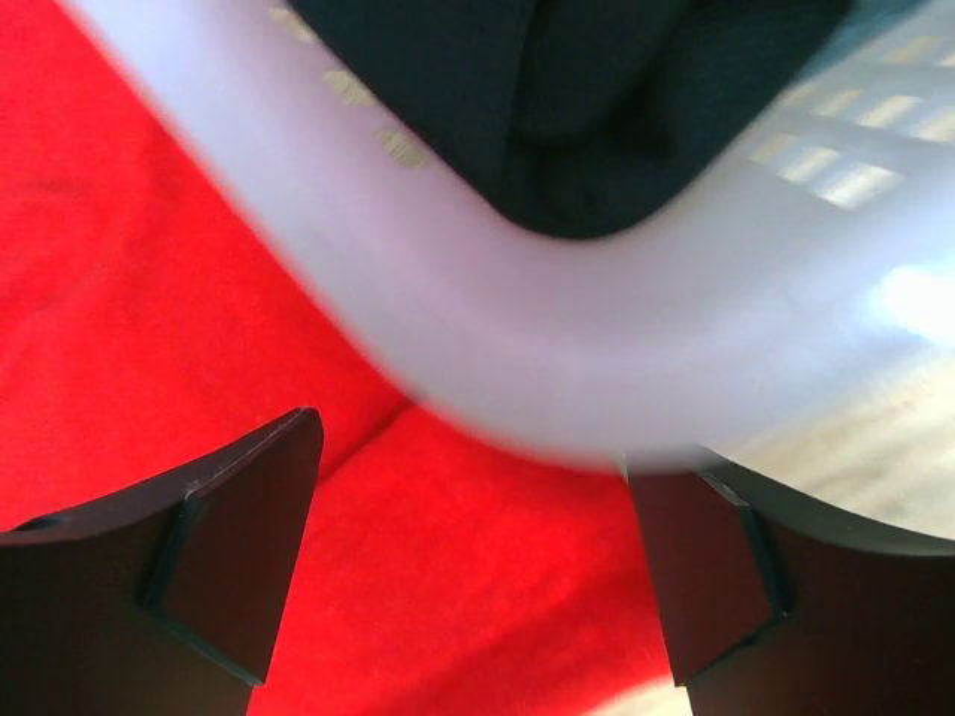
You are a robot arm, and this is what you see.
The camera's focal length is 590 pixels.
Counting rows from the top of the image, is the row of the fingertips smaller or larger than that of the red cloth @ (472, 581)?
smaller
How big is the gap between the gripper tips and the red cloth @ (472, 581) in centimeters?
8.1 cm
